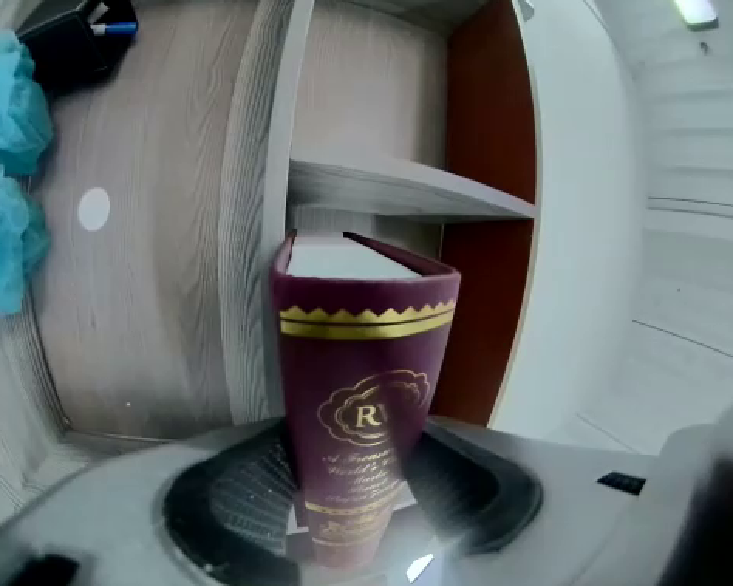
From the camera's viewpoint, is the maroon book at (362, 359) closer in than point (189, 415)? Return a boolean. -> true
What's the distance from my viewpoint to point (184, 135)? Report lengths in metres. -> 0.174 m
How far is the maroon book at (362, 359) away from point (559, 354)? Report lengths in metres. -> 0.711 m
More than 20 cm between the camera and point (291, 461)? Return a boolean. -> false
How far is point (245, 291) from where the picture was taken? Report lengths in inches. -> 8.2 in
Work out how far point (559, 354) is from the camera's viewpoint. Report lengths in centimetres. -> 52.2 cm
